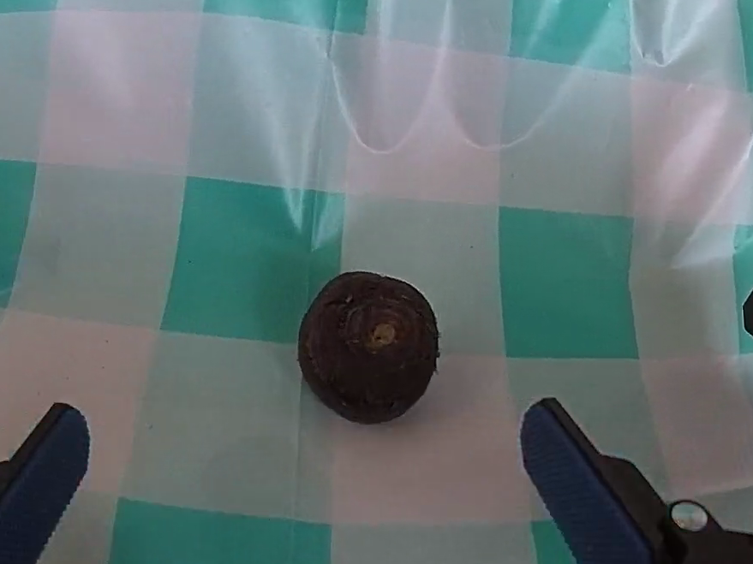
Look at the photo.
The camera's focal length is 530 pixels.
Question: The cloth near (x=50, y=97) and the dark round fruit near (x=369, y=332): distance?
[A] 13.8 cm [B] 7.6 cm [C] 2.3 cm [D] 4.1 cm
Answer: A

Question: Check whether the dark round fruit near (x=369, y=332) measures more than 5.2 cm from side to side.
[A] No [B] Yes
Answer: A

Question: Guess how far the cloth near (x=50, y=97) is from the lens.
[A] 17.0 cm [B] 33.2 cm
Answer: A

